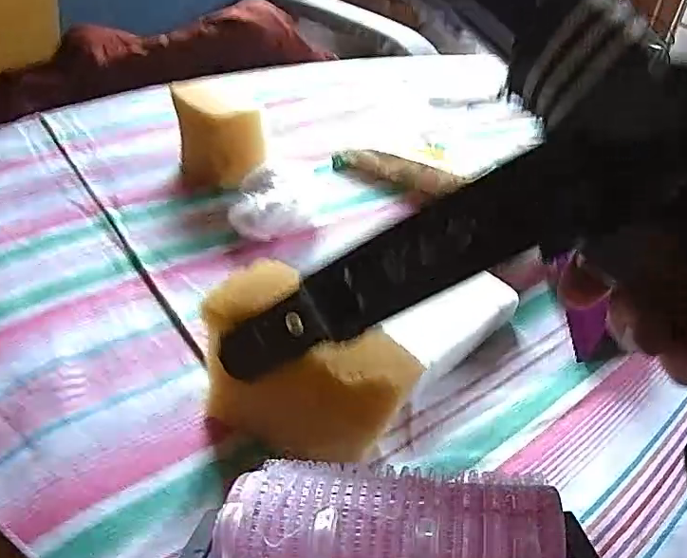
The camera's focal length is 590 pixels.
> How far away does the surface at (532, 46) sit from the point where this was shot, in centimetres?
Around 11.5 centimetres
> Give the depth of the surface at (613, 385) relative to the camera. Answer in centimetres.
Around 26.4 centimetres
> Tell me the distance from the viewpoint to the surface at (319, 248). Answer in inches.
Around 12.9 inches
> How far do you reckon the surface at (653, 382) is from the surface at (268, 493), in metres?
Around 0.242 metres
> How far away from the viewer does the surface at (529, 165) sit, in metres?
Around 0.108 metres
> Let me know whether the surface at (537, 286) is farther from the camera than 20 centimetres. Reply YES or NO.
YES
